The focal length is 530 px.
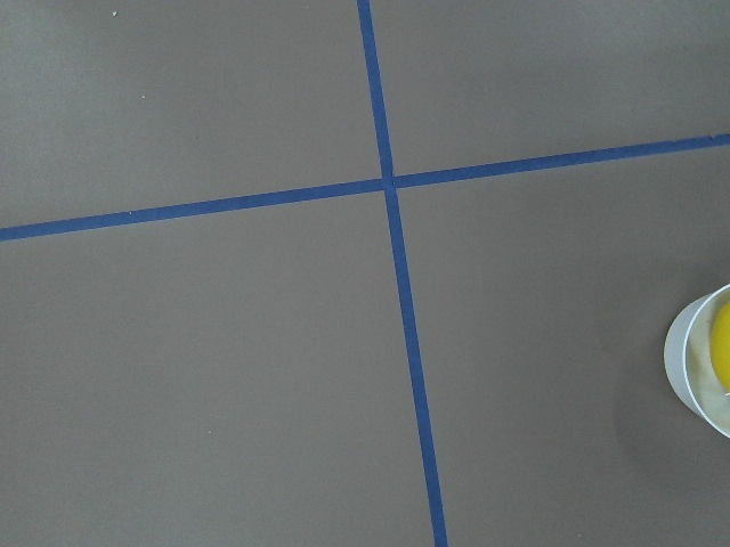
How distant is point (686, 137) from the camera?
44.0 centimetres

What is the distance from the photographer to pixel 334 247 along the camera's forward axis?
43.0 cm

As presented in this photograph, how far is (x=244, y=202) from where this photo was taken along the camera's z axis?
43.2 cm

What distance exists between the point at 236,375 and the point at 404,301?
0.481ft

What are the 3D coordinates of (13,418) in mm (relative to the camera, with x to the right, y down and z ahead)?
(-279, 114, 418)

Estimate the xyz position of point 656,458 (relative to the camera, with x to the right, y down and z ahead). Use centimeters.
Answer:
(23.3, 14.6, 42.2)

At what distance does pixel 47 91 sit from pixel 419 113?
0.309 metres

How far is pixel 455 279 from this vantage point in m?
0.429

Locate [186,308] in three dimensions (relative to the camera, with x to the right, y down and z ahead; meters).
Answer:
(-0.144, 0.026, 0.426)

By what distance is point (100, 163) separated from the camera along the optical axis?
43.4 cm

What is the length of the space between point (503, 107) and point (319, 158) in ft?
0.520

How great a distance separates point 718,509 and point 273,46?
1.715ft

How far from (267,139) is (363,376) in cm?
20.9

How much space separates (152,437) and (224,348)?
89 millimetres

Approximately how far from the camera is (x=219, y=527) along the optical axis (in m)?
0.414

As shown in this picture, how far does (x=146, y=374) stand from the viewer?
422mm

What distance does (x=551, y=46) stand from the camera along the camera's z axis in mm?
445

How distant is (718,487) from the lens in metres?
0.421
